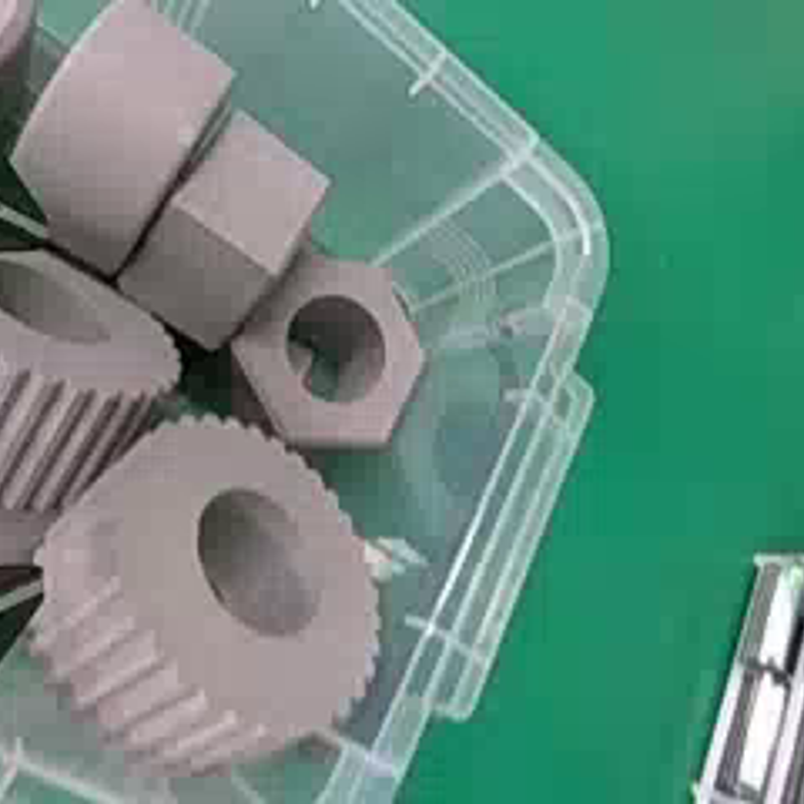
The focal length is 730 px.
The arm nudges the gray block at <206, 269> directly toward the hex nut at <333, 313>. In which image direction does the gray block at <206, 269> move, left or right?

right

Which side of the gear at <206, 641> would you tap to send it toward the middle of the picture, right or left?

left

To drag a cursor across this photo from the gear to the hex nut at <333, 313>, which way would you move the mouse, left or right?

right

Which way must the camera pan, left or right, for the gray block at <206, 269> to leave the frame without ever passing the middle?

right

A scan reads the image's pixels row by row starting from the bottom. Which does it reach first, the gear or the hex nut at <333, 313>?

the gear

Were both items moved onto the same ray from the camera without changing their distances, which would be the occluded one, the hex nut at <333, 313> or the gear?

the hex nut

